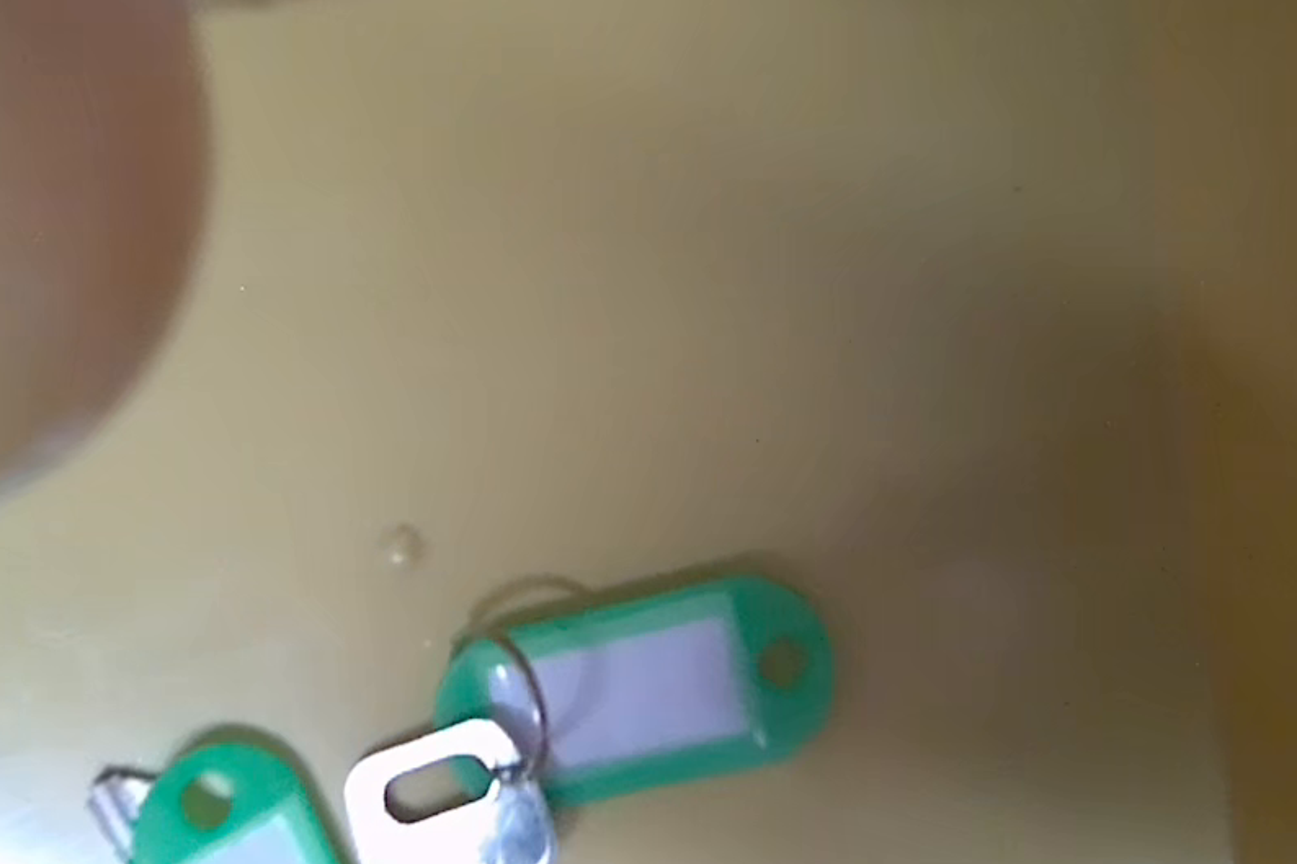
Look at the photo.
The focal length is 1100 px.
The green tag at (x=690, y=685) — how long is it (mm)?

Approx. 40 millimetres.

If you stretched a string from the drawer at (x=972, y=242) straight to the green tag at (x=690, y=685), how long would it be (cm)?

Approx. 6.0 centimetres.

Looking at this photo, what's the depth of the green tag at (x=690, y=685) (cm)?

Approx. 13.3 centimetres.

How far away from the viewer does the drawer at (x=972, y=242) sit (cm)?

Approx. 13.3 centimetres.

